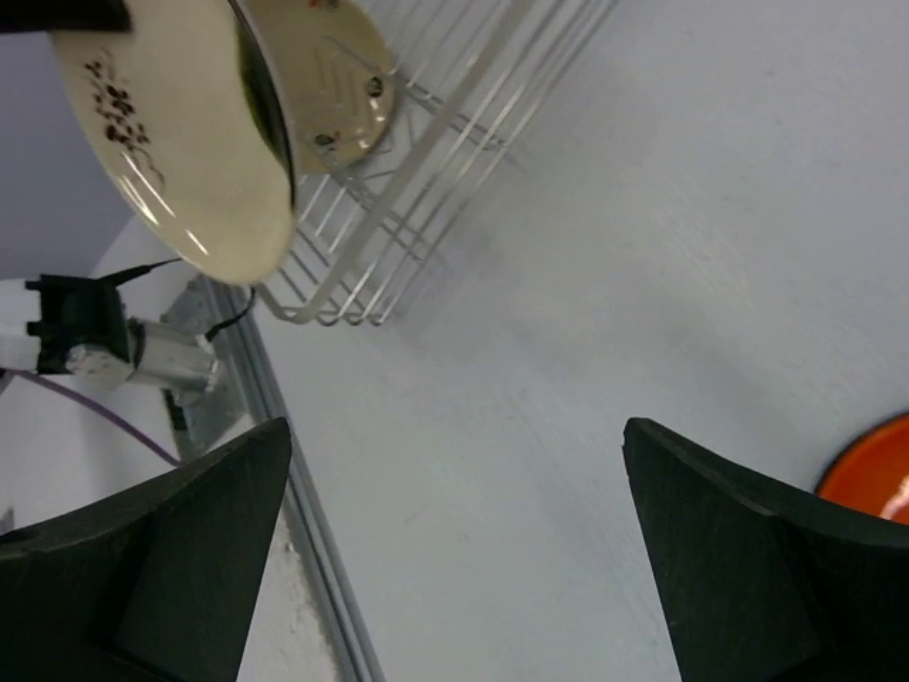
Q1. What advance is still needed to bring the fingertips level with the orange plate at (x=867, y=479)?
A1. Around 0.044 metres forward.

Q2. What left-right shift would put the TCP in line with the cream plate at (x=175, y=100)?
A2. Just about 0.127 metres left.

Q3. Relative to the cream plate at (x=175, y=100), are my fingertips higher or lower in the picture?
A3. In the picture, the fingertips appear lower than the cream plate at (x=175, y=100).

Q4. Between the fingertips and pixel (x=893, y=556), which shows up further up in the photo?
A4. In the photo, the fingertips appear further up.

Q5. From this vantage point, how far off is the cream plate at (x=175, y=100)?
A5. Close to 0.252 metres.

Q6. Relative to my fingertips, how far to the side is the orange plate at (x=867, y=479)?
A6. Around 0.195 metres right.

